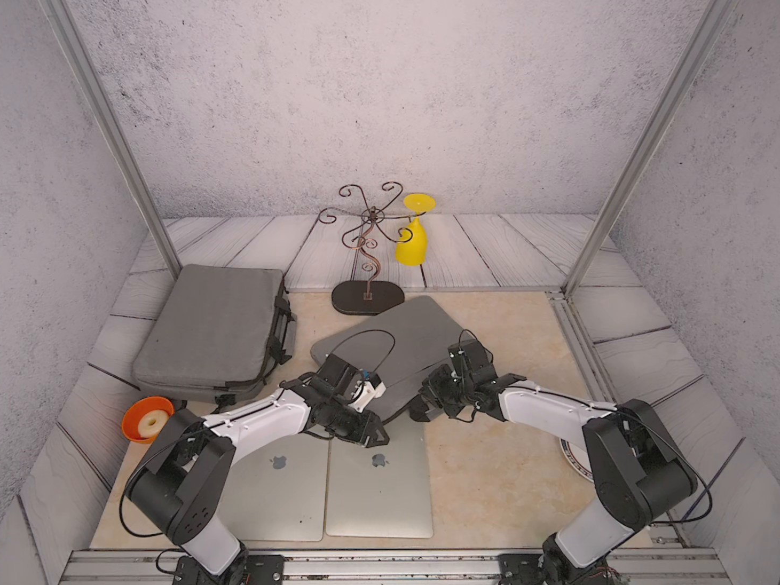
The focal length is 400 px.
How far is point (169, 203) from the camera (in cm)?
104.5
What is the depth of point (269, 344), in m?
1.026
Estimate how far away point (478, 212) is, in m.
1.082
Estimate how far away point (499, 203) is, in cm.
105.5
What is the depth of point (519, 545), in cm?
78.3
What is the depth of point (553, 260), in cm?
119.9
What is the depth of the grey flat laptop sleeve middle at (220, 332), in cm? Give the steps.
Real size ≈ 34.7 cm
Opposite edges: (151, 328), (288, 337)
Size in pixels = √((288 - 151)² + (337 - 328)²) = 137 px
Distance = focal length · real size / size in pixels = 400 · 34.7 / 137 = 101.3 cm
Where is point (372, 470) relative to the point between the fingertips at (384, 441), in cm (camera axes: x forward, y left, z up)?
3.3, 2.2, -7.3
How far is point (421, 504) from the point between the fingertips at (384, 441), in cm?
14.5
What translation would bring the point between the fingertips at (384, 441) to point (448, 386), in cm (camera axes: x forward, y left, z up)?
-2.5, -12.9, 11.9
